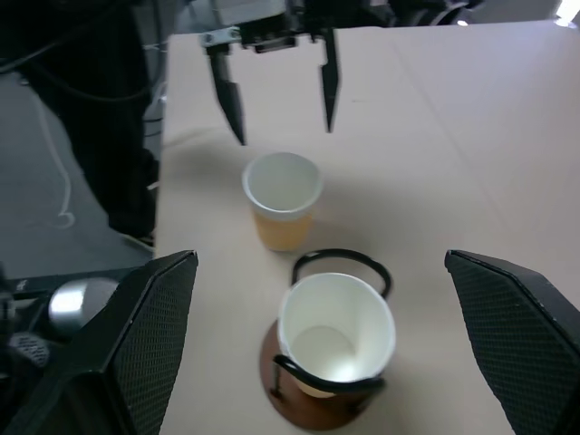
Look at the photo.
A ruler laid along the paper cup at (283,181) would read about 9.5cm.
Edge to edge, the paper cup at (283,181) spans 6.5cm.
